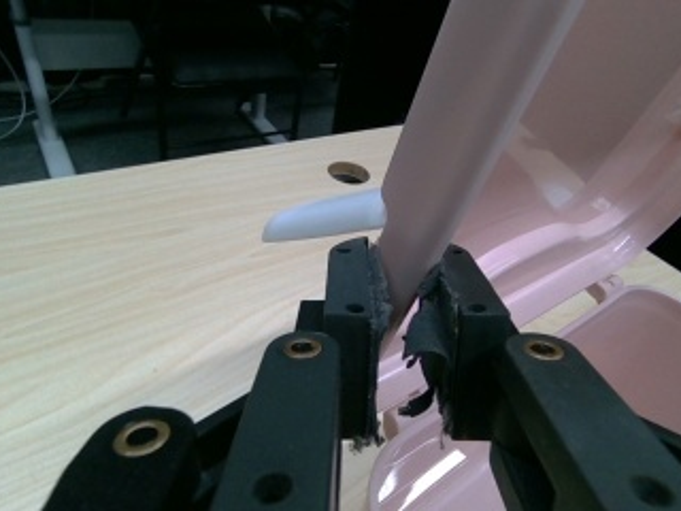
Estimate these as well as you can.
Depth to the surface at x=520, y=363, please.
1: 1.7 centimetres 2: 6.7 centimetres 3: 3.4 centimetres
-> 2
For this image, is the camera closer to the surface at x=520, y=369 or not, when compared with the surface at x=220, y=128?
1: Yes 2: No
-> 1
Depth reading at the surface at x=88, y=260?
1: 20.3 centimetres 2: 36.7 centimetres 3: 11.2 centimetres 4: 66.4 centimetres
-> 2
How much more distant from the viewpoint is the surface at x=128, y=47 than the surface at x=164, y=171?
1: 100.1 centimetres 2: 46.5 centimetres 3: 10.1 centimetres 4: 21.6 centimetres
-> 1
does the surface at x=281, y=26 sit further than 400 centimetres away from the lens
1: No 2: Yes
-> 1
